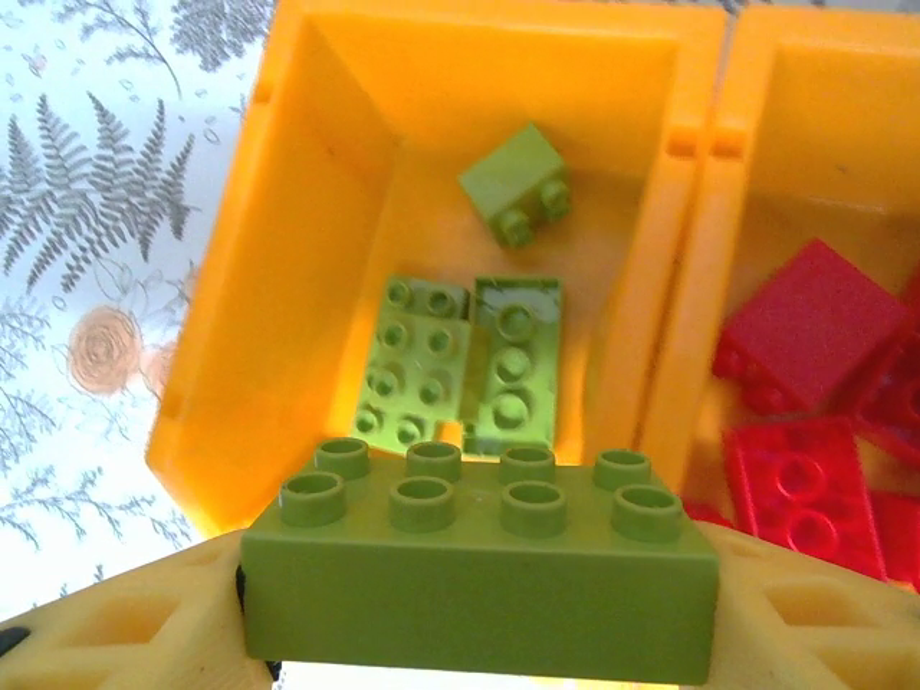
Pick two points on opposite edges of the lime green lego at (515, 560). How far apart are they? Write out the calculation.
Real size ~ 6.2 cm
Endpoints: (241, 544), (718, 572)
Size in the image = sqrt((718 - 241)**2 + (572 - 544)**2) = 478 px
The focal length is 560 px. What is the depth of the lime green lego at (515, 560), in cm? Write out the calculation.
Distance = focal length * real size / size in the image = 560 * 6.2 / 478 = 7.3 cm
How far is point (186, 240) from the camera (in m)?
0.249
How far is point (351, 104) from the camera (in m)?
0.185
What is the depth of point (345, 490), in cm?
8.3
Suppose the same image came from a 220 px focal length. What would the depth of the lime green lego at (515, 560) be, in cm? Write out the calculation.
Distance = focal length * real size / size in the image = 220 * 6.2 / 478 = 2.9 cm
